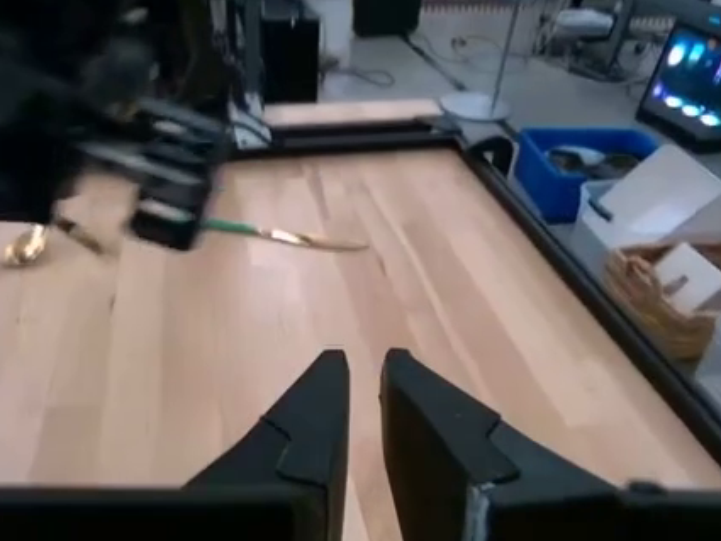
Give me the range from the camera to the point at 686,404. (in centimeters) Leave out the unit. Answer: 48.1
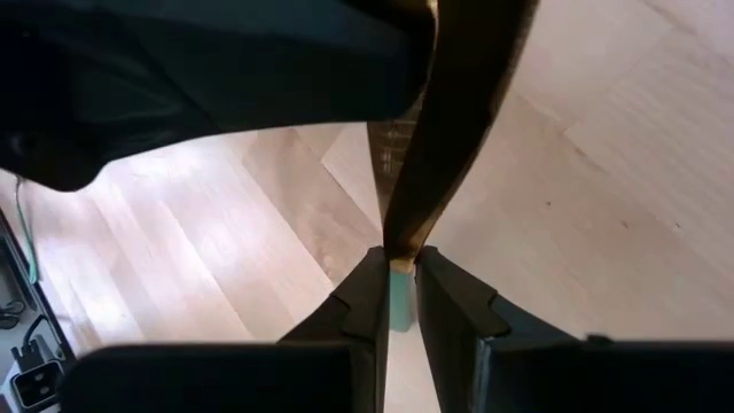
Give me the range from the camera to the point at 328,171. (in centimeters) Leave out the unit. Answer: 20.9
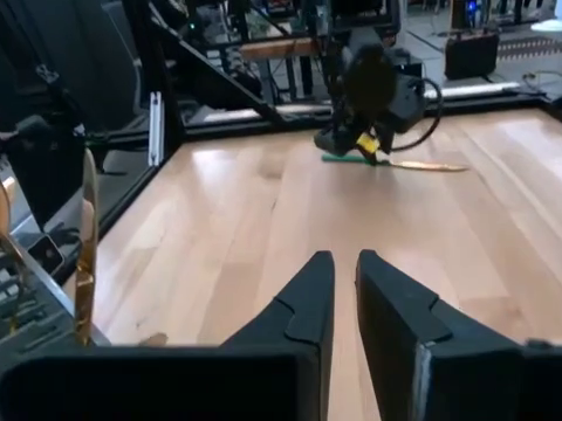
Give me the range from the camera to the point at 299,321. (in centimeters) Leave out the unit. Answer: 6.7
